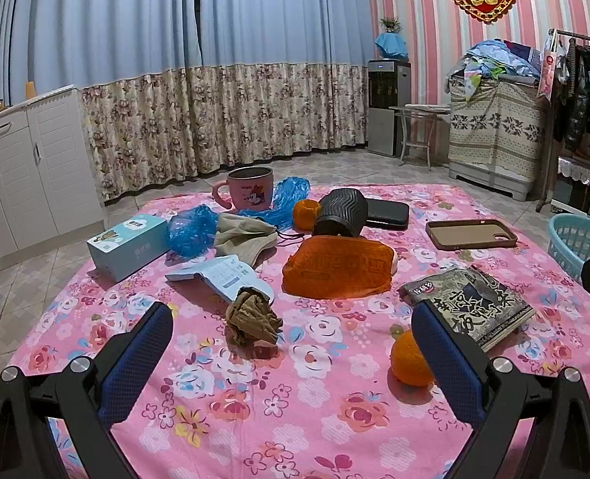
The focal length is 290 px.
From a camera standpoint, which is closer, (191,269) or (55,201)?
(191,269)

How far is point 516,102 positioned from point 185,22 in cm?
258.4

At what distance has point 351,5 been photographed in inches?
93.66

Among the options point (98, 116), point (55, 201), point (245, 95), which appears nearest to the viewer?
point (55, 201)

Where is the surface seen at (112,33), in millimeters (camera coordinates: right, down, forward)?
(-1379, -1526, 1460)

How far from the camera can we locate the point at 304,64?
2.460 m

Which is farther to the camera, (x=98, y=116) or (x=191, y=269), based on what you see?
(x=98, y=116)

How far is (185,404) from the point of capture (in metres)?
0.186

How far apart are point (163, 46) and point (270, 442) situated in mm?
2478

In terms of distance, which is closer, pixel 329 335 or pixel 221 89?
pixel 329 335

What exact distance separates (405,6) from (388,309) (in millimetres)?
3333

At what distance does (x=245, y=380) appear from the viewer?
0.211 m

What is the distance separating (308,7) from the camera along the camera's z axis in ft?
7.195

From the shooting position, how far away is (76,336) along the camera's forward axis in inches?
9.20

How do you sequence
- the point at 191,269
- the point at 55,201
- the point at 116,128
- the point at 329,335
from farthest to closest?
the point at 116,128, the point at 55,201, the point at 191,269, the point at 329,335

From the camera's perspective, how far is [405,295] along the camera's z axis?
28.5 cm

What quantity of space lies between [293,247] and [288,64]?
2583 millimetres

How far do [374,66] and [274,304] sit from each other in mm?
3058

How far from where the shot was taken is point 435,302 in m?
0.253

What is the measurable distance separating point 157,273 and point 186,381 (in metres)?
0.185

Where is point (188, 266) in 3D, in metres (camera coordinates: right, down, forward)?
(-0.140, 0.036, 0.367)

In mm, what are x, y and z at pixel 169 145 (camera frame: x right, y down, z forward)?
(-1022, -758, 2137)

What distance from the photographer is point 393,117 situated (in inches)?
104.26
